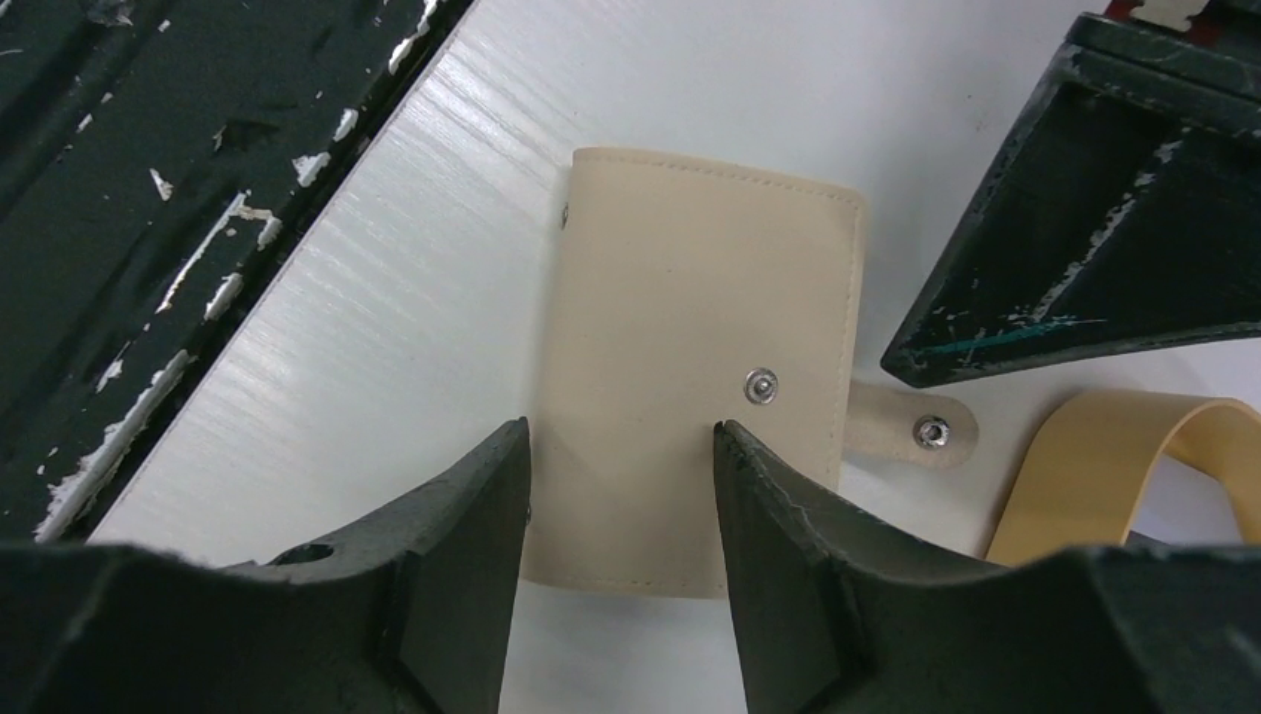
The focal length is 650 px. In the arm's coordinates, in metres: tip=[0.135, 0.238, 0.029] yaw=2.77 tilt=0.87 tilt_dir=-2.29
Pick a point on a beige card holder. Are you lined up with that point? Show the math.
Beige card holder: pixel (707, 278)
Where the gripper would land, going straight down: (616, 429)
Error right in the image: about 0.022 m
Error up in the image: about 0.035 m
Image right, in the arm's axes = (cos(yaw), sin(yaw)) = (cos(2.77), sin(2.77)) = (-0.932, 0.363)
Image up, in the arm's axes = (-sin(yaw), cos(yaw)) = (-0.363, -0.932)
Move = error right * image right + error up * image up = 0.022 * (-0.932, 0.363) + 0.035 * (-0.363, -0.932) = (-0.033, -0.025) m
Goal = tip + move = (0.135, 0.238) + (-0.033, -0.025) = (0.102, 0.213) m
Distance to move = sqrt((-0.033)^2 + (-0.025)^2) = 0.041 m
Lined up (within 0.02 m)? 0.041 >= 0.02, so no
